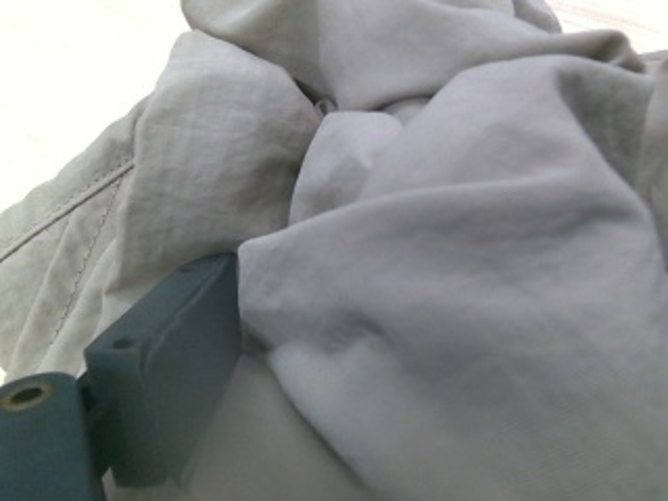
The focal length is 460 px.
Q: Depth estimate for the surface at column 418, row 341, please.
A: 0.060 meters
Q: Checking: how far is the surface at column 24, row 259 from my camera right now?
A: 0.133 meters
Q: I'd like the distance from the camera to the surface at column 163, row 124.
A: 0.087 meters
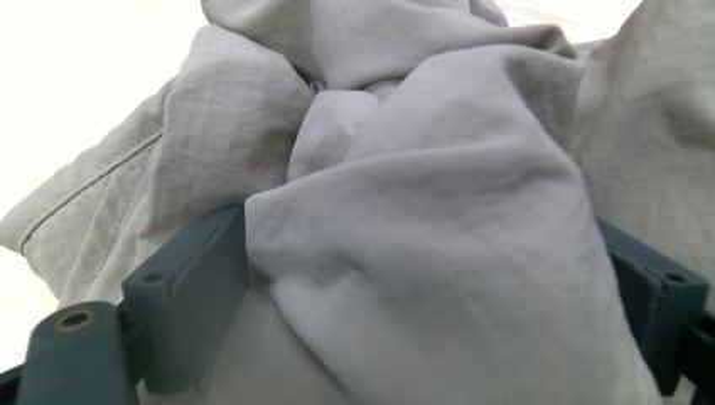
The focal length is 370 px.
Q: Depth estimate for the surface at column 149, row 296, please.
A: 0.060 meters
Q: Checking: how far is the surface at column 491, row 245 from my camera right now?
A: 0.057 meters
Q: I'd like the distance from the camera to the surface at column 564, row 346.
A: 0.054 meters
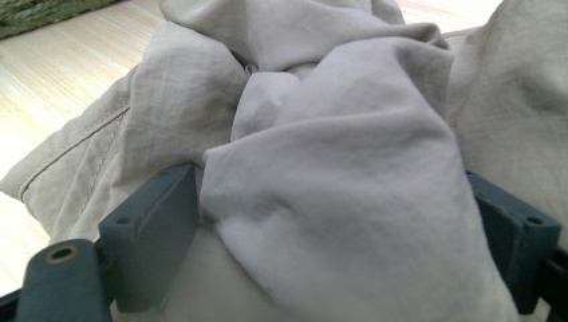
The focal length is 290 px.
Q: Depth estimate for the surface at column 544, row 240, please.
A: 0.061 meters
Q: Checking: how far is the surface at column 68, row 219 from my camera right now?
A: 0.122 meters
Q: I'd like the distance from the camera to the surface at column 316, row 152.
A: 0.062 meters
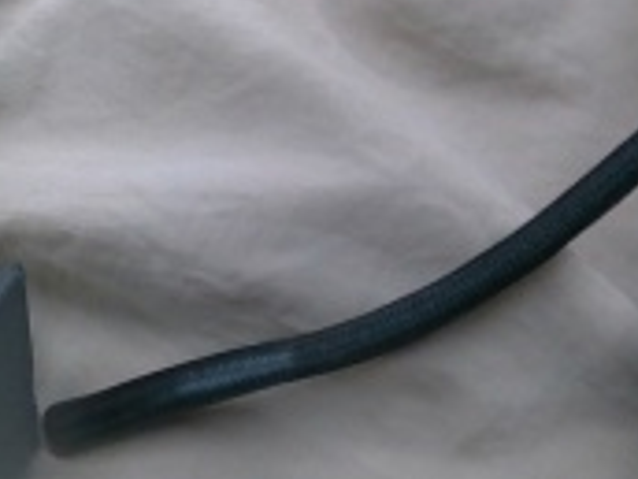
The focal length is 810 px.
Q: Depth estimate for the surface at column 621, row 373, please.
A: 0.105 meters
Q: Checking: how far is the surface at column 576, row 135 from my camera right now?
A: 0.143 meters
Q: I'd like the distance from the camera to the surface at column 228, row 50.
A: 0.137 meters
